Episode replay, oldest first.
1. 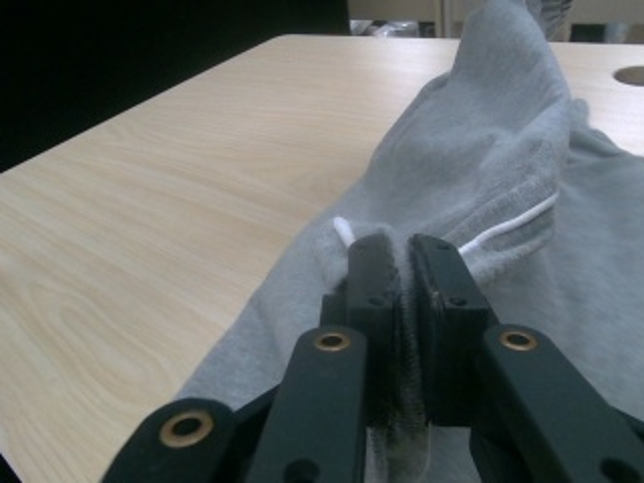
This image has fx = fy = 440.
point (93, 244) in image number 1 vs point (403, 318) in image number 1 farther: point (93, 244) in image number 1
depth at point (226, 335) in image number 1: 23.1 centimetres
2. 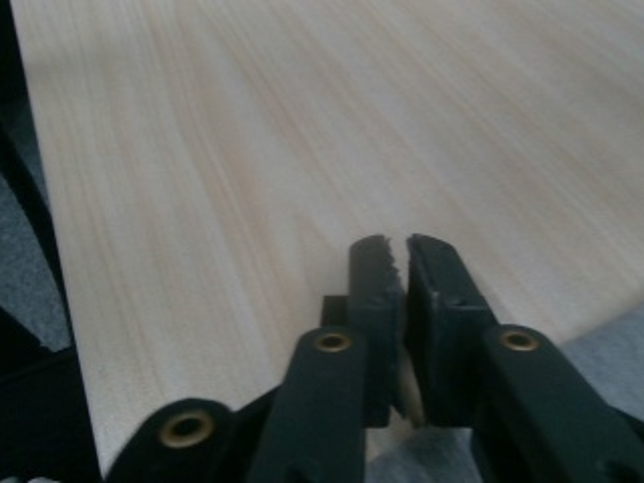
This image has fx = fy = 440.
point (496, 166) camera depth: 13.5 centimetres
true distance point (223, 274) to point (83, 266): 4.2 centimetres
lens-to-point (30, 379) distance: 28.0 centimetres
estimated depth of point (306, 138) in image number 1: 41.1 centimetres
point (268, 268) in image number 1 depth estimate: 28.8 centimetres
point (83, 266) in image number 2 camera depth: 13.1 centimetres
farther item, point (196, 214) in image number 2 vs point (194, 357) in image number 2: point (196, 214) in image number 2
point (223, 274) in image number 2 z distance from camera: 12.5 centimetres
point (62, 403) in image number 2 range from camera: 26.5 centimetres
